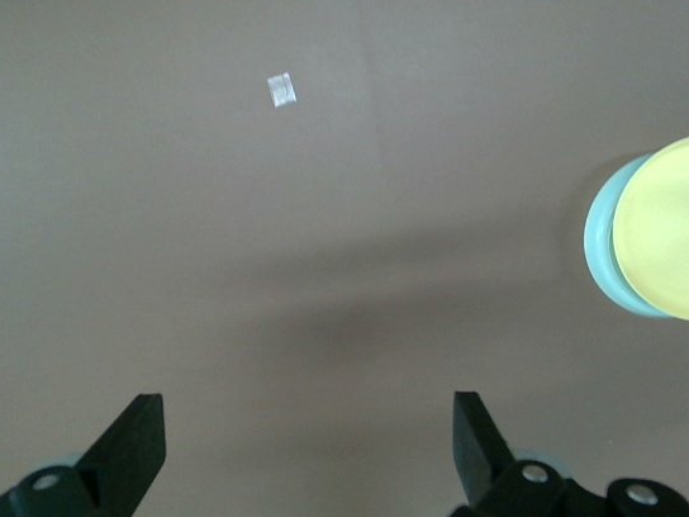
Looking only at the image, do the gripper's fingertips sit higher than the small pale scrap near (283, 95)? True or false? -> false
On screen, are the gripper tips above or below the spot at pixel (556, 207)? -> below
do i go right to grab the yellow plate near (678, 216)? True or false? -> true
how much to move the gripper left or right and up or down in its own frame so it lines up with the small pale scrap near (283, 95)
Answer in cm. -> 4.9 cm to the left, 15.8 cm up
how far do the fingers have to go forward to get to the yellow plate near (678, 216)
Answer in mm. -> around 296 mm
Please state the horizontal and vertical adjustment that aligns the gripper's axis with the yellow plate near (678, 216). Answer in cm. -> 32.7 cm to the right, 3.9 cm up
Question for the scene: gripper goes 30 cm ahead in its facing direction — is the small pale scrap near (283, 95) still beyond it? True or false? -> true
